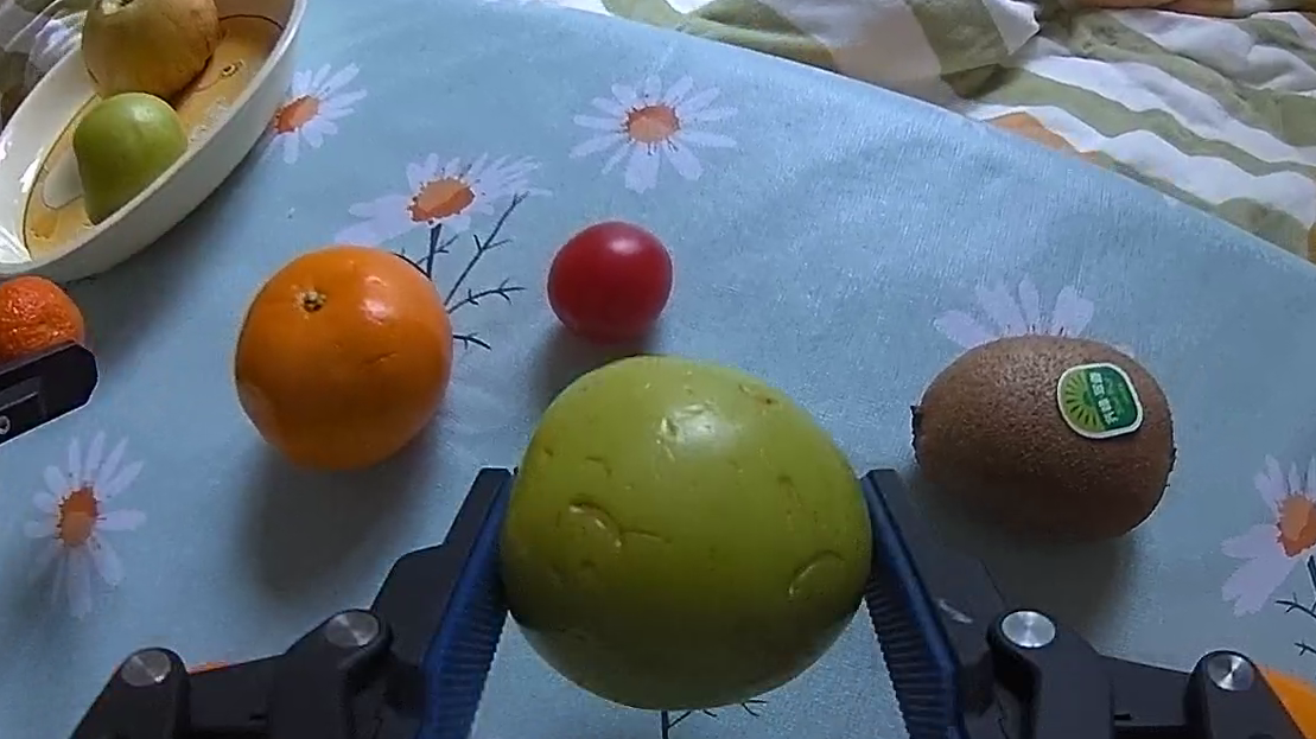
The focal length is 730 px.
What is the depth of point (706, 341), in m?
0.197
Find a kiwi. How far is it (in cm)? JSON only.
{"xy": [1043, 439], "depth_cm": 14.0}
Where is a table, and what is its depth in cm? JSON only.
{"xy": [800, 208], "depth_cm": 22.0}
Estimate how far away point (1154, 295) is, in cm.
19.4
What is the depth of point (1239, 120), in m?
0.489
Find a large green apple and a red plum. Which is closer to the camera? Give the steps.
Large green apple: at (685, 546), depth ≈ 8.5 cm
Red plum: at (610, 281), depth ≈ 18.2 cm
Compare the depths: 8.5 < 18.2
Closer: large green apple
